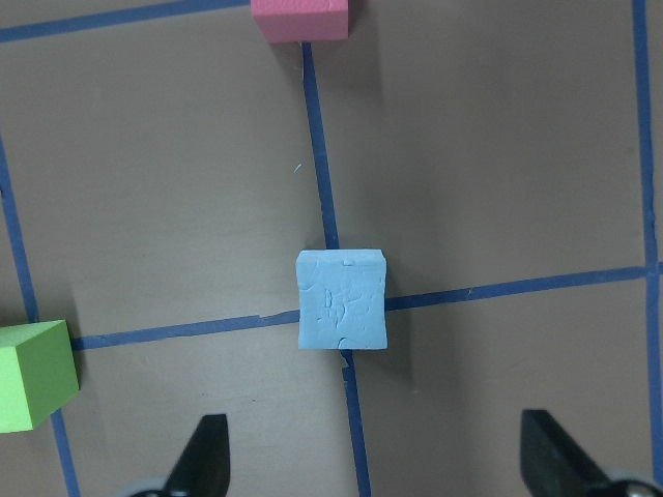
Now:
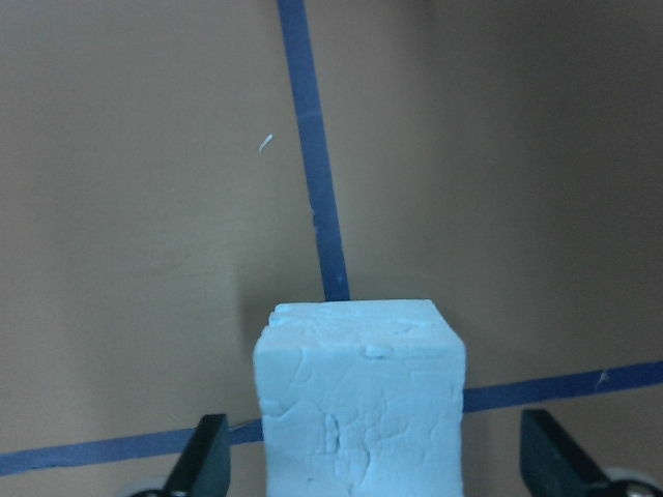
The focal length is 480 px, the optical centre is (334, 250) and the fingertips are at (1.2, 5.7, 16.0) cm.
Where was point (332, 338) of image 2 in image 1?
[329, 258]
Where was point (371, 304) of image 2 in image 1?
[349, 250]
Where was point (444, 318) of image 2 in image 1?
[383, 255]
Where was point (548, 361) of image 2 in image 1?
[442, 283]
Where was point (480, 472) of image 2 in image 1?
[406, 339]
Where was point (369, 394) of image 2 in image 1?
[345, 281]
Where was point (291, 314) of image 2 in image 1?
[310, 252]
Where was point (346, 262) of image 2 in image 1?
[337, 229]
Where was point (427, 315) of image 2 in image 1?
[375, 253]
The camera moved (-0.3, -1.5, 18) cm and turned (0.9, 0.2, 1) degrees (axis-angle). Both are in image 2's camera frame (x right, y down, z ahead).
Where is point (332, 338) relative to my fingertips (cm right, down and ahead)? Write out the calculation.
In image 1: (329, 258)
Lens distortion: small
With the camera's turn undone = (329, 258) rotated by (-0.9, -0.2, -1) degrees = (328, 266)
Shift in y = 266 - 338 = -72 px
Pixels from centre = 266 - 250 = 16 px
Depth = (focal length · move down - pixels from centre · move ahead) / shift = (480 · (-1.5) - 16 · 18) / (-72) = (-720 - 288) / (-72) = -1008 / (-72) = 14.0 cm
Right of the camera = (x - centre x) · depth / focal length = (332 - 334) · 14.0 / 480 = -0.1 cm
Down from the camera = (y - centre y) · depth / focal length = (338 - 250) · 14.0 / 480 = 2.6 cm
From the fingertips = (right, down, depth) - fingertips = (-0.1, 2.6, 14.0) - (1.2, 5.7, 16.0) = (-1.3, -3.1, -2.0) cm
If I closed now, would that point be between the fingertips? no
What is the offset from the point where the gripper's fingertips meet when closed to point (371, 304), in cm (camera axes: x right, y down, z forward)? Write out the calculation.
In image 1: (349, 250)
Lens distortion: small
With the camera's turn undone = (349, 250) rotated by (-0.9, -0.2, -1) degrees = (347, 257)
Shift in y = 257 - 304 = -47 px
Pixels from centre = 257 - 250 = 7 px
Depth = (focal length · move down - pixels from centre · move ahead) / shift = (480 · (-1.5) - 7 · 18) / (-47) = (-720 - 126) / (-47) = -846 / (-47) = 18.0 cm
Right of the camera = (x - centre x) · depth / focal length = (371 - 334) · 18.0 / 480 = 1.4 cm
Down from the camera = (y - centre y) · depth / focal length = (304 - 250) · 18.0 / 480 = 2.0 cm
From the fingertips = (right, down, depth) - fingertips = (1.4, 2.0, 18.0) - (1.2, 5.7, 16.0) = (0.2, -3.7, 2.0) cm
If I closed now, would that point be between the fingertips? no
